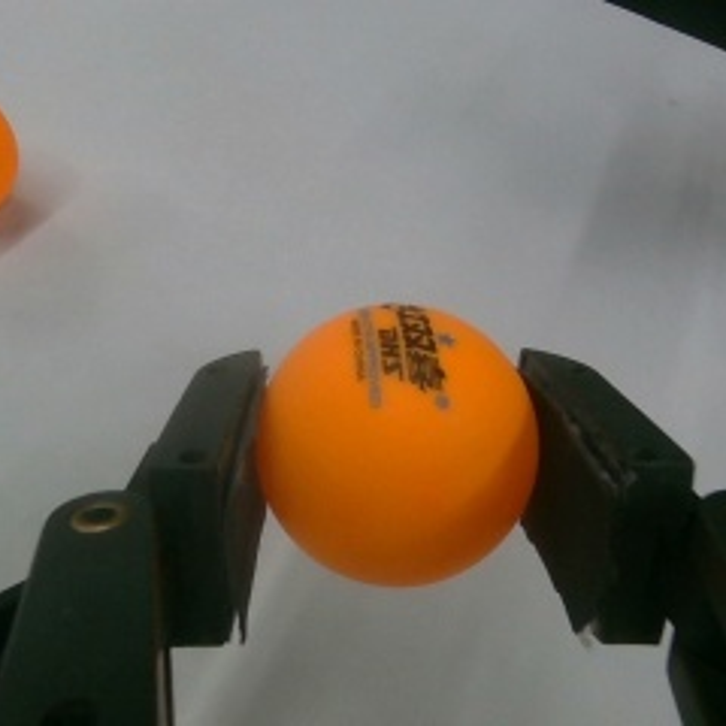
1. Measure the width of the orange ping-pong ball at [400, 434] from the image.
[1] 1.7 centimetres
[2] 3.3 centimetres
[2] 3.3 centimetres
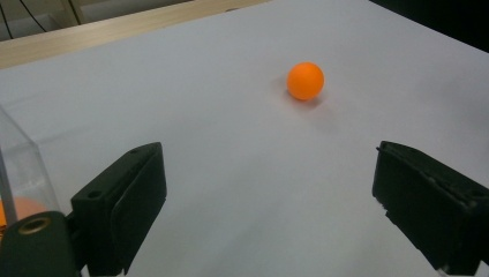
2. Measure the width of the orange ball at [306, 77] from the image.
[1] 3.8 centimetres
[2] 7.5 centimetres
[1] 3.8 centimetres
